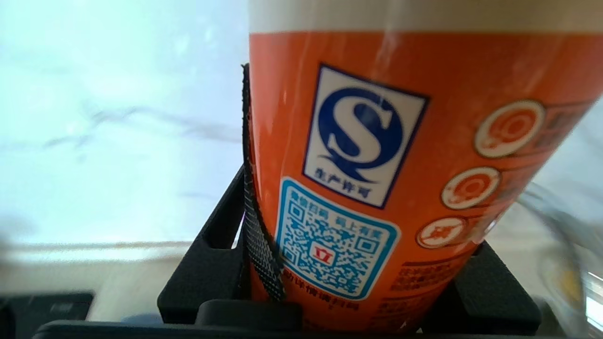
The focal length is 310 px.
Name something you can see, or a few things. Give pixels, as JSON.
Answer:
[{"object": "orange bottle", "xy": [377, 141]}]

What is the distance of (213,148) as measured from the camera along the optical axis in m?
0.41

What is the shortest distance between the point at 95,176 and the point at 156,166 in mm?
99

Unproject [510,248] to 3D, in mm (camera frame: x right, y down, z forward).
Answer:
(427, 152, 617)

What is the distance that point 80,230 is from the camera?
542mm

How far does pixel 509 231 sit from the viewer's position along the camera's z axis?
1.916 ft

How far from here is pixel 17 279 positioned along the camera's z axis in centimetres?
54.8

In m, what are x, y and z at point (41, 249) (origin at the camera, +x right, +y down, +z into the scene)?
(-0.483, 0.140, 0.561)

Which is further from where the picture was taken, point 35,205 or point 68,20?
point 35,205

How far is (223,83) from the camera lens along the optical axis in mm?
344

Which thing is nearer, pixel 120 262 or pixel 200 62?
pixel 200 62

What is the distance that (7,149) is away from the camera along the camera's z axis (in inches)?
15.96

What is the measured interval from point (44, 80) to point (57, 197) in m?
0.22

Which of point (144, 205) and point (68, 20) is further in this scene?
point (144, 205)

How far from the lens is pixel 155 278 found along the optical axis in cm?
55.9

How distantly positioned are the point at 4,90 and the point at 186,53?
22.0 centimetres

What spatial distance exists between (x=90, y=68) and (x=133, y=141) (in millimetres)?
104

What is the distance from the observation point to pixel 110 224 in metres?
0.53
